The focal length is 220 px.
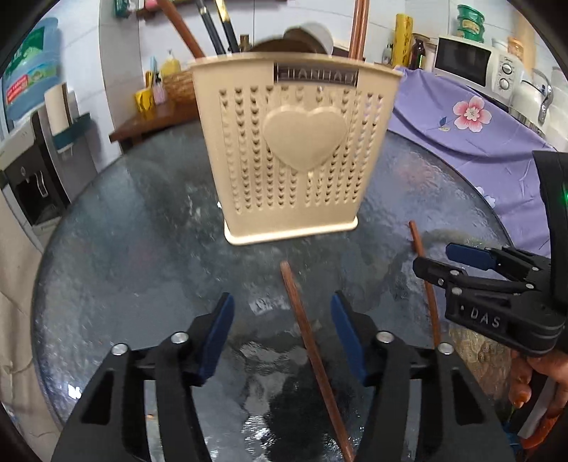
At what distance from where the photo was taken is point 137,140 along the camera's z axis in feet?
2.014

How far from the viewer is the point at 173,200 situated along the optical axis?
0.810 feet

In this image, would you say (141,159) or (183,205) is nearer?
(183,205)

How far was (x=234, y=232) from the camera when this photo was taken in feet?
0.628

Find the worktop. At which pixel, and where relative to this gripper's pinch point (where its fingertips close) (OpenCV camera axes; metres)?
[142,231], offset (-0.160, -0.043, 0.079)

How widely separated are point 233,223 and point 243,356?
0.107m

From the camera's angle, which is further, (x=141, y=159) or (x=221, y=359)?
(x=141, y=159)

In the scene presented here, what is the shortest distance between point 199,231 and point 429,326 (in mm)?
234

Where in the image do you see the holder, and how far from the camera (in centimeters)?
(291, 149), 13.8 centimeters

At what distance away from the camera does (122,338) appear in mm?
128

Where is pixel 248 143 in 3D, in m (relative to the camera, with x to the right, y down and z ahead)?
(-0.023, -0.061, 0.128)

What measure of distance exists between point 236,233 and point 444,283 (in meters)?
0.175

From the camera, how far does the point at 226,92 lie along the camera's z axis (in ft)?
0.327

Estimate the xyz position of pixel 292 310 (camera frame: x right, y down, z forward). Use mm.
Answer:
(6, 54, 157)

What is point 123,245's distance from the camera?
195mm

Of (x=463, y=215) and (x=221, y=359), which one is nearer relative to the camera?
(x=221, y=359)

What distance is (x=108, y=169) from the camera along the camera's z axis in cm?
32.8

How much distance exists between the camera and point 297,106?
0.378 ft

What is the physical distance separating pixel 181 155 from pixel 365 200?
310 mm

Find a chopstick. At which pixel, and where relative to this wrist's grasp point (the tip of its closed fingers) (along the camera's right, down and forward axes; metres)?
[312,352], offset (0.020, 0.043, 0.005)
